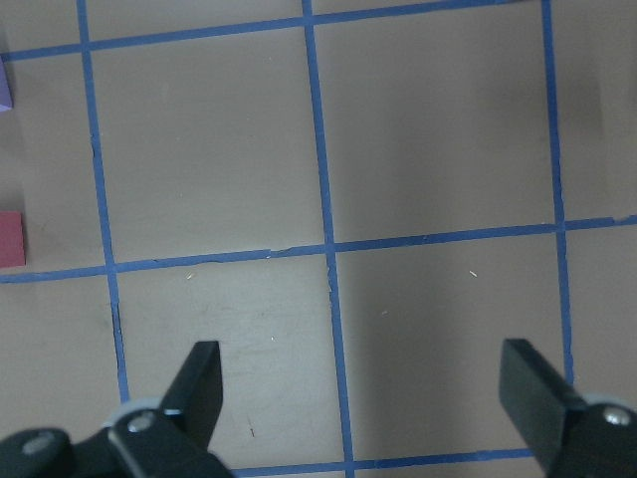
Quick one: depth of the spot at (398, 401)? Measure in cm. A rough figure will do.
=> 50 cm.
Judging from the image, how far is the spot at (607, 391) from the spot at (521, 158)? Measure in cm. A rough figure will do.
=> 26 cm.
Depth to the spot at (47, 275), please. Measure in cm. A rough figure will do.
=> 51 cm.
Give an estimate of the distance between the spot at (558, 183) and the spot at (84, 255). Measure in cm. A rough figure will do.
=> 51 cm.
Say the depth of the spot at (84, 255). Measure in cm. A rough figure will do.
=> 51 cm.
